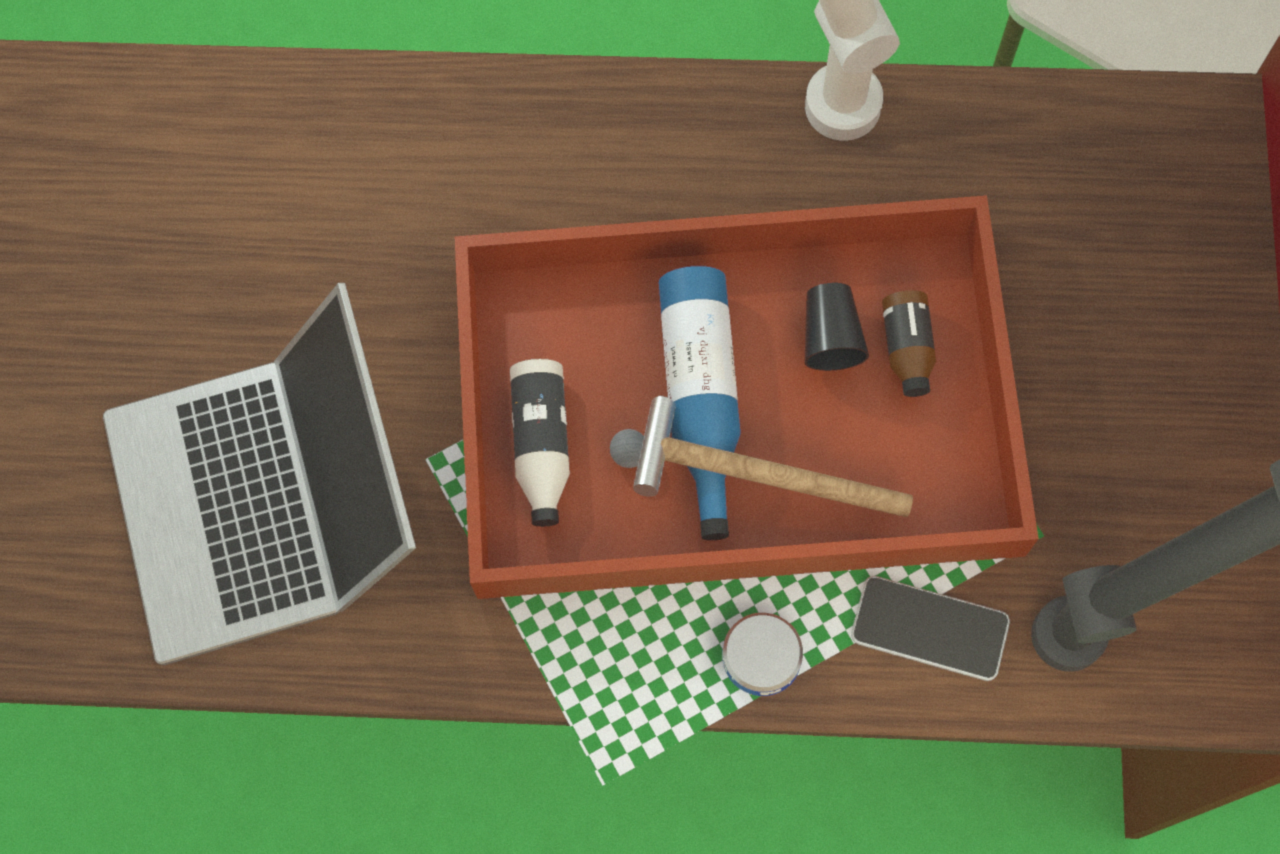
the cup at (833,329) overall length (meters):
0.10
the bottle at (540,436) len (meters):
0.19
the cup at (833,329) physical width (meters):
0.06
the bottle at (540,436) width (meters):
0.06
